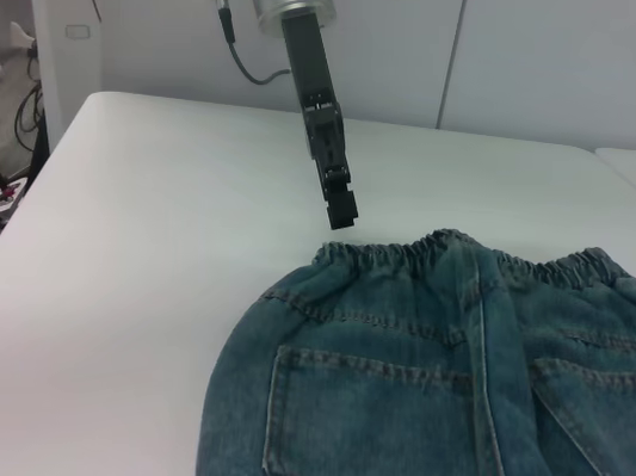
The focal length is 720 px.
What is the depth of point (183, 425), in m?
0.351
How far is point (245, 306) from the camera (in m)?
0.454
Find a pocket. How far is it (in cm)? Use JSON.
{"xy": [349, 415], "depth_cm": 36.5}
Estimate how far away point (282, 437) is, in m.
0.341
